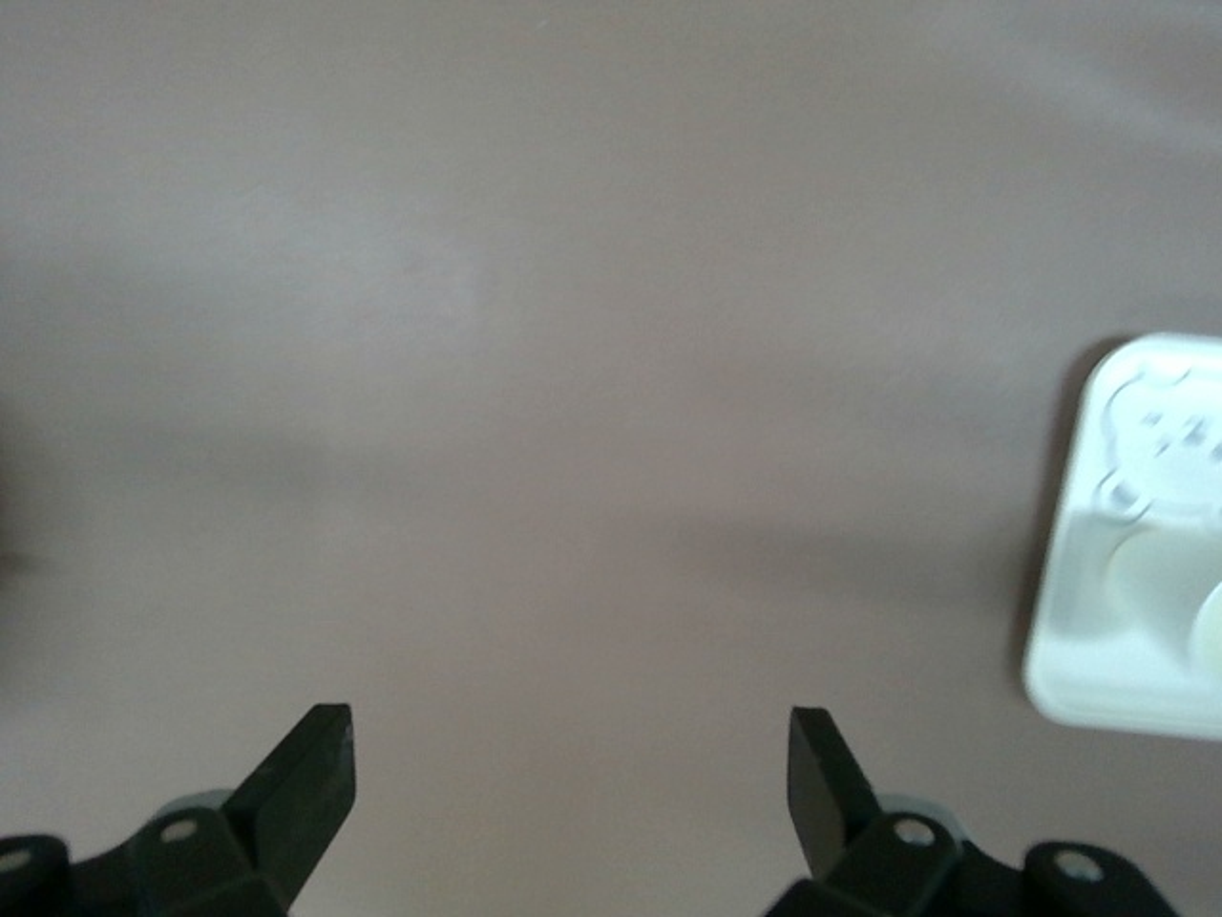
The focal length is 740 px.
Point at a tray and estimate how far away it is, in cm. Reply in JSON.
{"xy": [1125, 688], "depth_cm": 42.7}
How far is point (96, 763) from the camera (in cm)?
46.2
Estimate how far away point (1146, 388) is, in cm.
39.7
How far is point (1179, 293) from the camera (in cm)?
39.2
